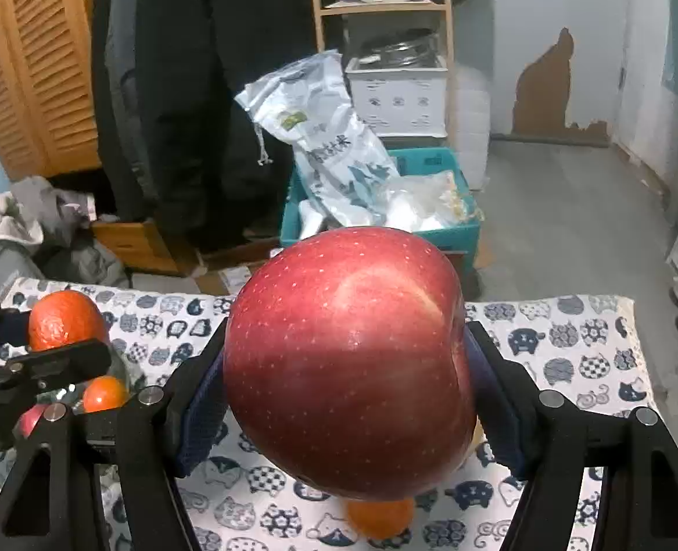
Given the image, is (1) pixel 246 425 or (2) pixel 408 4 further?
(2) pixel 408 4

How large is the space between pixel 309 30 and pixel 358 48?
0.20 m

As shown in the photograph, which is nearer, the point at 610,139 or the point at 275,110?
the point at 275,110

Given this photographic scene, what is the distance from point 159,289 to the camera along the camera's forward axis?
42.08 inches

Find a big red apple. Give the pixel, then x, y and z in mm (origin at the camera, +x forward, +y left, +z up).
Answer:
(350, 357), at (64, -2, -15)

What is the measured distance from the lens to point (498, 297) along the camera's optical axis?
890 millimetres

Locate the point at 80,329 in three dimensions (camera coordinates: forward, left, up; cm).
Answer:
(13.4, 12.0, -2.9)

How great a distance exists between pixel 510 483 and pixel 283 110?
62.7cm

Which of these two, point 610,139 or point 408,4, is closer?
point 408,4

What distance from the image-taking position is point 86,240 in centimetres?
97.3

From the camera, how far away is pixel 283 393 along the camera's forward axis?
71 millimetres

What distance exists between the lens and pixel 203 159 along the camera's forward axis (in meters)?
0.68

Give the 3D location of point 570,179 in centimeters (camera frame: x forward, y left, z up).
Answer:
(121.9, -95.5, 37.0)

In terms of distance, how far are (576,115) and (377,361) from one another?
6.061 ft

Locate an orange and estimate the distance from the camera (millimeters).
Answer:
(380, 517), 254 millimeters

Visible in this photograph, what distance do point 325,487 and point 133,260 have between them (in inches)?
46.86

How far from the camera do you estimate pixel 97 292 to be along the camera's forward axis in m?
0.53

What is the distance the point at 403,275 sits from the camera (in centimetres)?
7.1

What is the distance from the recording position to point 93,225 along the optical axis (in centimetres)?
98.7
